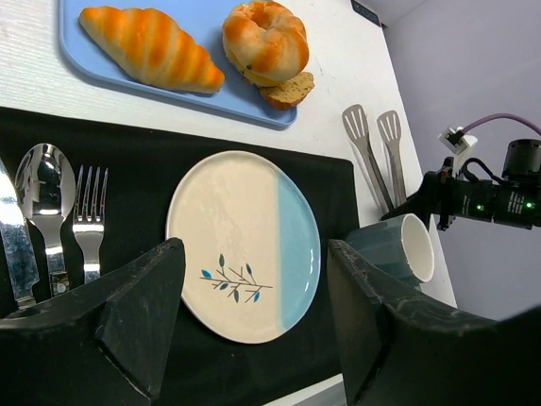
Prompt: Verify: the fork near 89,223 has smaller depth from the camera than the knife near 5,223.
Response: Nope.

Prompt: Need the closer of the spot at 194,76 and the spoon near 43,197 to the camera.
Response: spoon near 43,197

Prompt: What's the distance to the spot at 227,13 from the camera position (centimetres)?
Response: 50.3

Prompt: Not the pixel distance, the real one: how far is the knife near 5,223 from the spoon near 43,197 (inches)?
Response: 1.2

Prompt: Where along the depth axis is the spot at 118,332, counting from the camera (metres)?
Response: 0.084

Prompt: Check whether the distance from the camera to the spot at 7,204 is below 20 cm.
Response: Nope.

